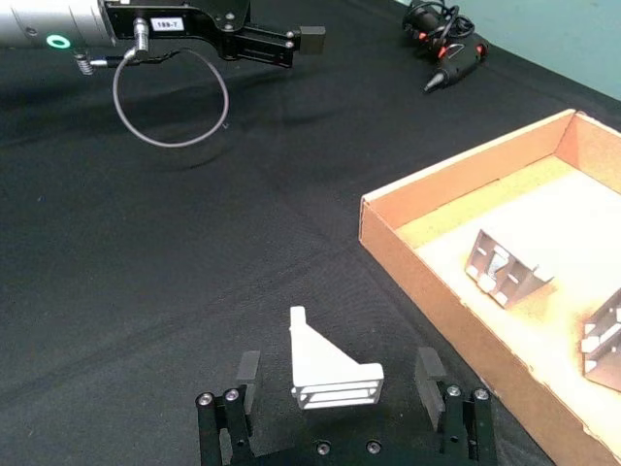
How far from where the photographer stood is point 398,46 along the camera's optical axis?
480 mm

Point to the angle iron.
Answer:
(332, 367)

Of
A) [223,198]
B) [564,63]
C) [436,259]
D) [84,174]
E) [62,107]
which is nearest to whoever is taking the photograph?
[436,259]

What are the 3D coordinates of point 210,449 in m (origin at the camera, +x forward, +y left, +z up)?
(0.119, 0.031, -0.068)

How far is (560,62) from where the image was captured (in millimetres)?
678

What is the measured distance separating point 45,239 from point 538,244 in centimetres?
34.4

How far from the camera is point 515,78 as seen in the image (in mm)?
416

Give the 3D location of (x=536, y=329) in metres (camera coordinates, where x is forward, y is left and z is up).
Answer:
(0.215, -0.128, -0.054)

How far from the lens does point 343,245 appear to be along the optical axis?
261 millimetres

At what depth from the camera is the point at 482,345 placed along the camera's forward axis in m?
0.184

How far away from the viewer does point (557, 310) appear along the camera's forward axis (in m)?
0.223

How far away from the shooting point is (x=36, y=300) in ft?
0.776

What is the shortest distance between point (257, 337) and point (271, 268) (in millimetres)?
49

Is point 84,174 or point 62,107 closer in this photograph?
point 84,174

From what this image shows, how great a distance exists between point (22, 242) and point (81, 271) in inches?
2.34

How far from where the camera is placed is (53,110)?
392mm

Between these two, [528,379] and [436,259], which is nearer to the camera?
[528,379]

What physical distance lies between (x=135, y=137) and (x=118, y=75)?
0.097m
